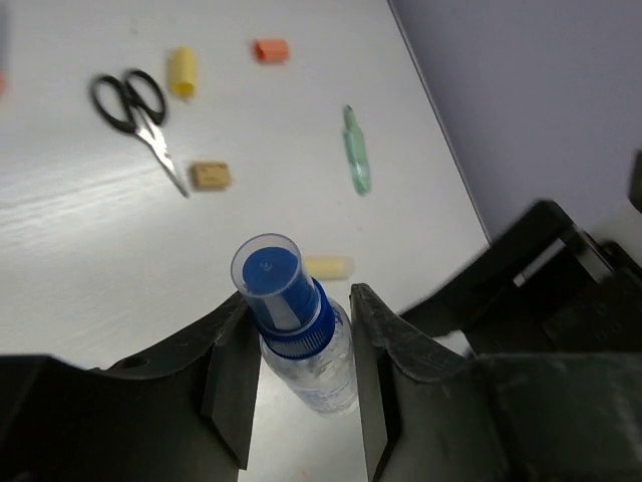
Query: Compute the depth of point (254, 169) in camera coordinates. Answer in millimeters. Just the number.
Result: 401
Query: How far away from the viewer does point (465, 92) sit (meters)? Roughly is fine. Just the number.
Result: 0.67
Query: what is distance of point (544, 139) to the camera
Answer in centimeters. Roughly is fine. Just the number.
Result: 63
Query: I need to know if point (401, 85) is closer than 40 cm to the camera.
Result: No.
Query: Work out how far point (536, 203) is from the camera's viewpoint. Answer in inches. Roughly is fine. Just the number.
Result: 8
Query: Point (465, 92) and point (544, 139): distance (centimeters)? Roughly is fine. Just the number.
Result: 15
